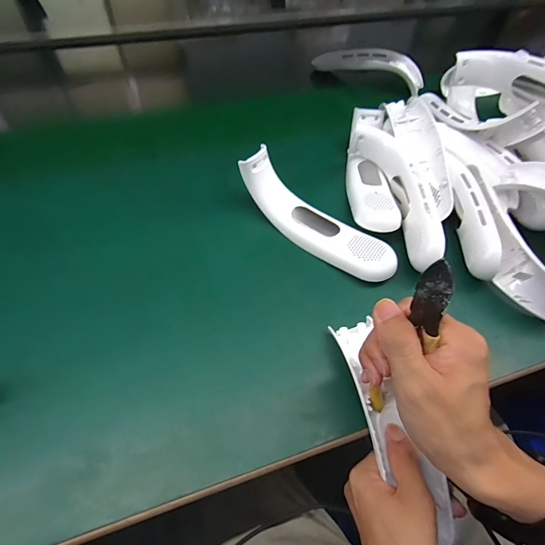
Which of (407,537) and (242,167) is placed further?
(242,167)

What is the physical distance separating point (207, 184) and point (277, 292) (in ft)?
0.568

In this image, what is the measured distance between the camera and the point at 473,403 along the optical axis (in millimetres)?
202

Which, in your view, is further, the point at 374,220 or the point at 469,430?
the point at 374,220

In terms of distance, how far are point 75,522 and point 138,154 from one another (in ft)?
1.419

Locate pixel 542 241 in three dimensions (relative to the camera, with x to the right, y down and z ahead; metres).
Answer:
(0.322, -0.036, 0.414)

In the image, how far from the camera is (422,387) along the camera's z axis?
201 millimetres

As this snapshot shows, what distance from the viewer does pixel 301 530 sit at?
44.0 centimetres

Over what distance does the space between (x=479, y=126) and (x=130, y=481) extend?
531 millimetres

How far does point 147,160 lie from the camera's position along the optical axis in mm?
484

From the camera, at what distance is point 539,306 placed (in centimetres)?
34.6

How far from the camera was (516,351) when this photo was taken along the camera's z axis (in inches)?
13.91

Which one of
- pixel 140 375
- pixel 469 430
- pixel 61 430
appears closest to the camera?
pixel 469 430

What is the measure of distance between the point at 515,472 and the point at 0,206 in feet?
1.931

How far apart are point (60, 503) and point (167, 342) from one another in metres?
0.140

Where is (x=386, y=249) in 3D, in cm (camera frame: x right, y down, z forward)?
(12.0, -2.4, 36.7)

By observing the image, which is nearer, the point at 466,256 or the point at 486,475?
the point at 486,475

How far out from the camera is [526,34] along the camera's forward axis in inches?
55.35

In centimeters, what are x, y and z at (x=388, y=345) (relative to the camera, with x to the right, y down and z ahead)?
(7.0, 4.4, 21.0)

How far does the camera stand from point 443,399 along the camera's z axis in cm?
19.8

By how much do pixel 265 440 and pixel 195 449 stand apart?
0.179ft

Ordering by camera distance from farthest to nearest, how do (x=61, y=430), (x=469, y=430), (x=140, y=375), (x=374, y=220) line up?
(x=374, y=220) > (x=140, y=375) > (x=61, y=430) > (x=469, y=430)

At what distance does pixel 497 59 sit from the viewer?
43.4cm
